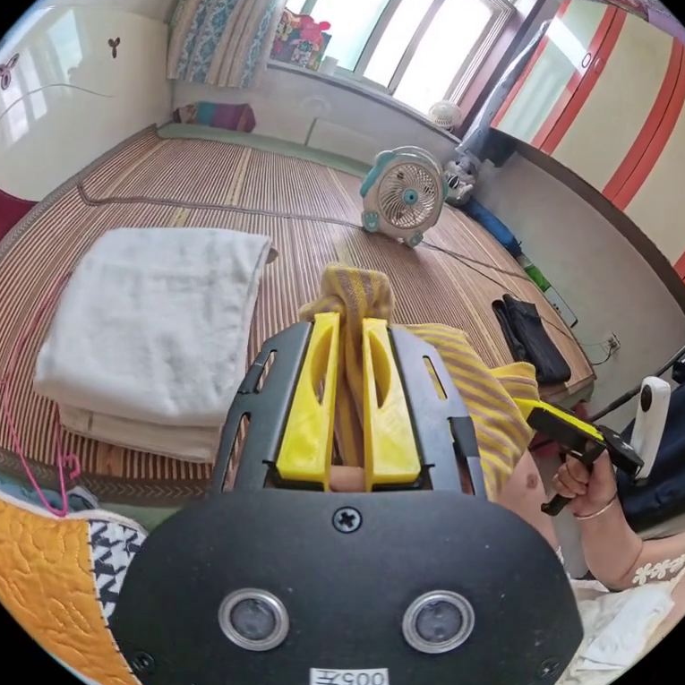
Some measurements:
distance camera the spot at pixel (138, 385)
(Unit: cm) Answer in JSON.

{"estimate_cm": 22.8}

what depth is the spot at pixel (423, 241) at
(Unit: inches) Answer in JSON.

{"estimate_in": 38.4}

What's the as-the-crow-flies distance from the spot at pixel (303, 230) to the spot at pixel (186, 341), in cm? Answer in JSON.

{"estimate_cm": 52.8}

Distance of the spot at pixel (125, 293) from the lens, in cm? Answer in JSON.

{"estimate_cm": 27.4}

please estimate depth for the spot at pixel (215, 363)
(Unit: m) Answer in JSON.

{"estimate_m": 0.292}

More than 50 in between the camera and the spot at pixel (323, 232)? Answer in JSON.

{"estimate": false}

